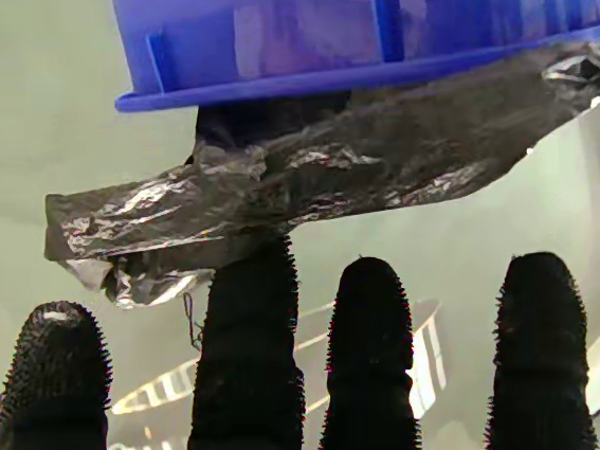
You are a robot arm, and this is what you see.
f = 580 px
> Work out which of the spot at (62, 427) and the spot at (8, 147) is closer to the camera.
spot at (62, 427)
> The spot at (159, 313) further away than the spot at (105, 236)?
yes
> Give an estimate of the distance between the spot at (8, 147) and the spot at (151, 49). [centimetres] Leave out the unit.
47.2
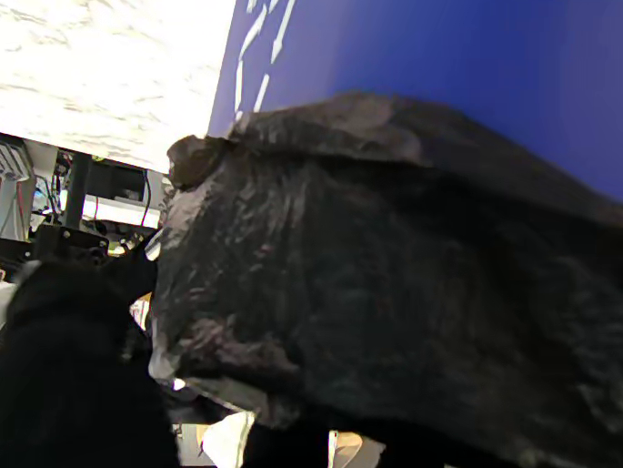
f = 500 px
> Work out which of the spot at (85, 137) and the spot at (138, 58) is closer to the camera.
spot at (138, 58)
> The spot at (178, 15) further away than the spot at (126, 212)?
no
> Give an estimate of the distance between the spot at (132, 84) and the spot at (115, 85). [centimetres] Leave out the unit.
2.3
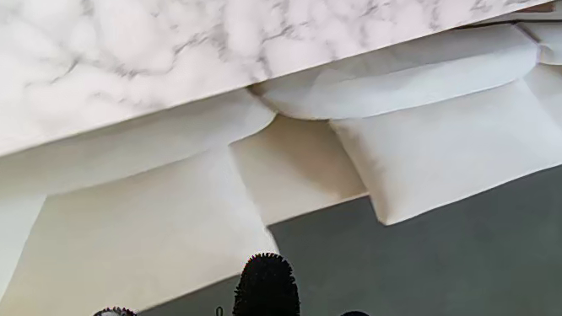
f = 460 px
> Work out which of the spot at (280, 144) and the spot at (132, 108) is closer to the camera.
spot at (132, 108)
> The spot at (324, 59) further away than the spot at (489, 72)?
no
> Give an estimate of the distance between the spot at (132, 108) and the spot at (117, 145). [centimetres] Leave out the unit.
11.0
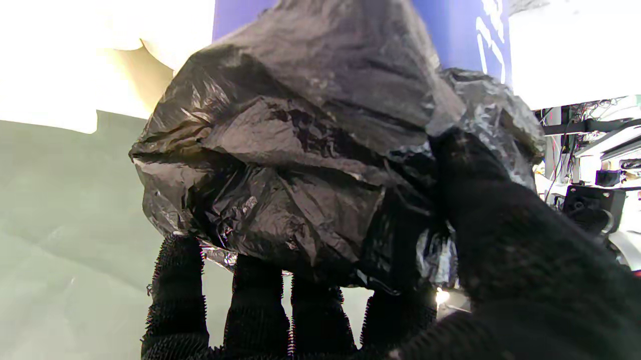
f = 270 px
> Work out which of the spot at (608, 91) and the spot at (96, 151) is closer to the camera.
spot at (96, 151)
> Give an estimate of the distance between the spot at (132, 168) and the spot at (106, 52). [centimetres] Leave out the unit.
20.0
